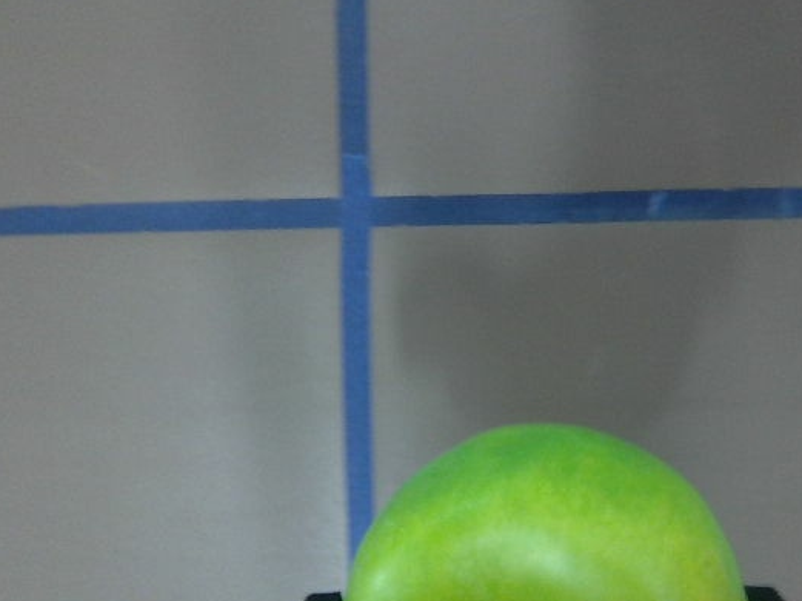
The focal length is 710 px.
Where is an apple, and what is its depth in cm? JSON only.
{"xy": [547, 577], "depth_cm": 12.8}
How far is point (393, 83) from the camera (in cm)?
22.8
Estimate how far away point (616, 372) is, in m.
0.250
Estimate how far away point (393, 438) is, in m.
0.256
